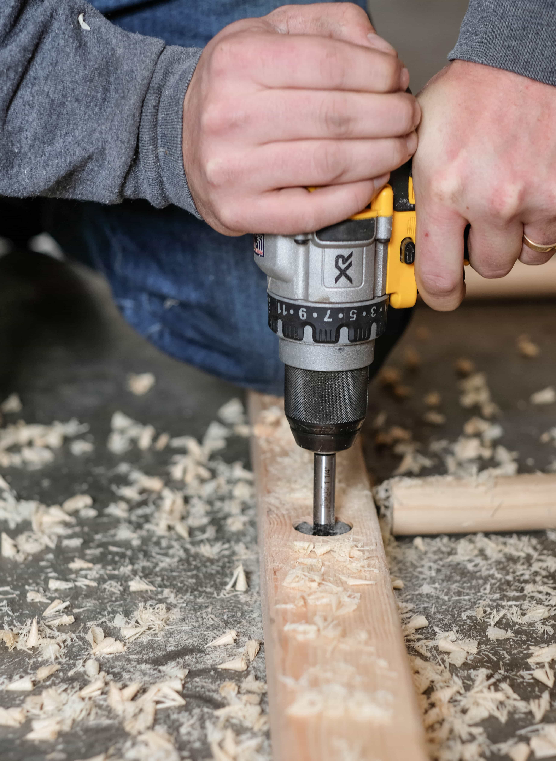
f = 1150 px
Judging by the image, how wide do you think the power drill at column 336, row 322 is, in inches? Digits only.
2.2

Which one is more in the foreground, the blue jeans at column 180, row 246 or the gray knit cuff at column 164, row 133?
gray knit cuff

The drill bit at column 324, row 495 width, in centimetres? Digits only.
1.2

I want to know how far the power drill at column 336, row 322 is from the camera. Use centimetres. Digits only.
55.2

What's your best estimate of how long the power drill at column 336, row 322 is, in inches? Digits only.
7.2

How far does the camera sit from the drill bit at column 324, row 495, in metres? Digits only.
0.605

